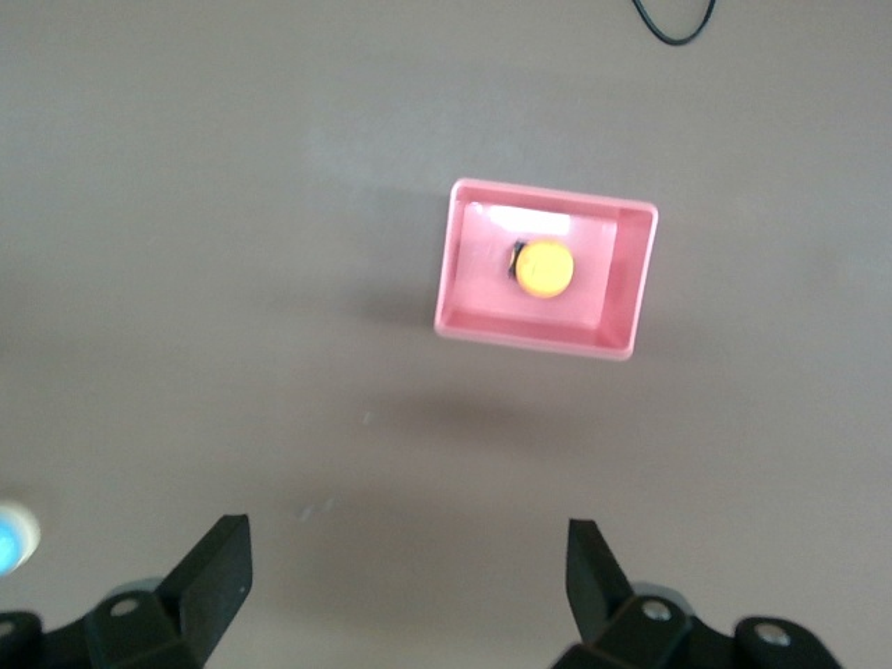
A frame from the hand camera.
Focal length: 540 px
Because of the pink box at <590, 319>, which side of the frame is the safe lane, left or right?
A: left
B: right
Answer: A: left
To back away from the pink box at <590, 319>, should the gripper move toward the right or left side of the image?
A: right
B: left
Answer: B: left
